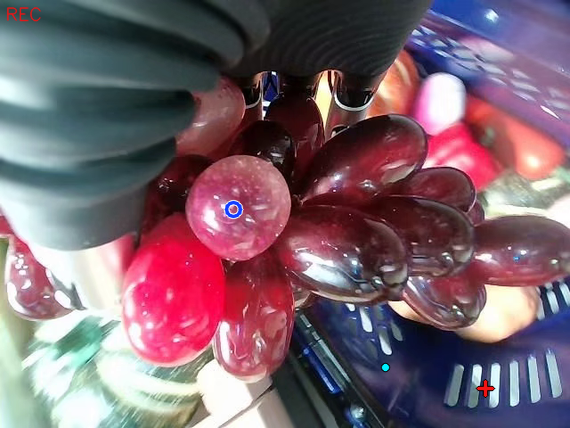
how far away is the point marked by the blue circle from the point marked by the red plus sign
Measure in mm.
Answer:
Looks like 327 mm.
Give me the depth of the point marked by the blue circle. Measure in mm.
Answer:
About 67 mm.
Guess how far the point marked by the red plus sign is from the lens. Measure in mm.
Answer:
265 mm, roughly.
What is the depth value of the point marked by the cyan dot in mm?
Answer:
About 316 mm.
